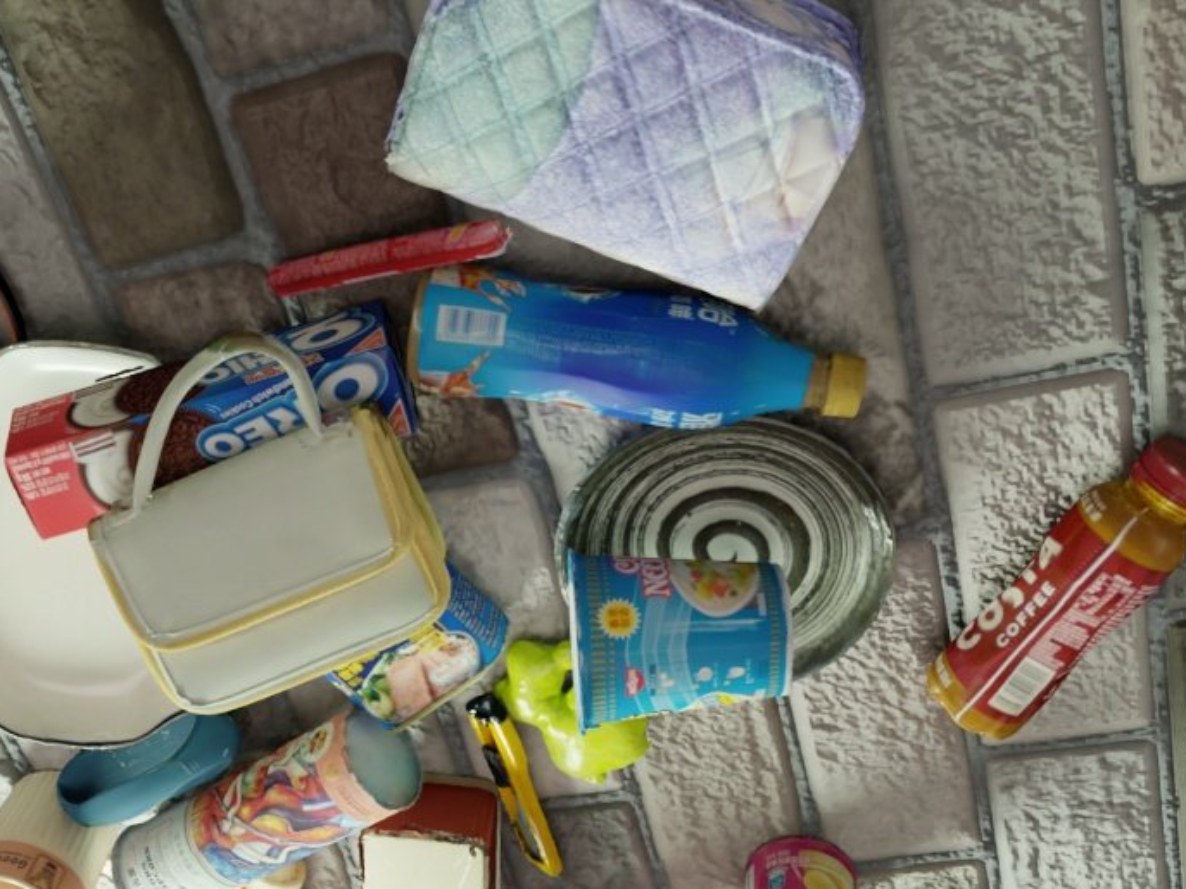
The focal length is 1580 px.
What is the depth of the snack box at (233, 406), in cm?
81.6
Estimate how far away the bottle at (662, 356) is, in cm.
77.5
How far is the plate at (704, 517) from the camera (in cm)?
85.5
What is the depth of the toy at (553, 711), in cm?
93.0
